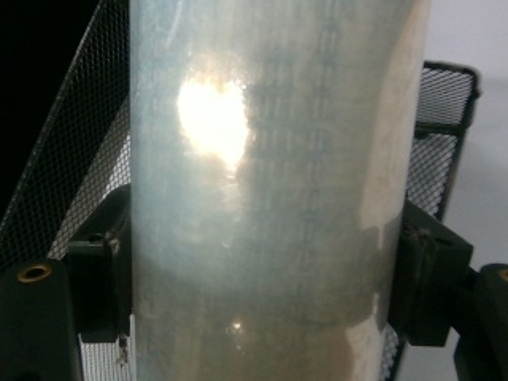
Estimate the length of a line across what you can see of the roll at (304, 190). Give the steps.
Real size ≈ 5.5 cm
Edges: (132, 190), (404, 190)
Apparent size = 404 − 132 = 272 px
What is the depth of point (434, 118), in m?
0.210
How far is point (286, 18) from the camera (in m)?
0.054
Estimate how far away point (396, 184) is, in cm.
6.6
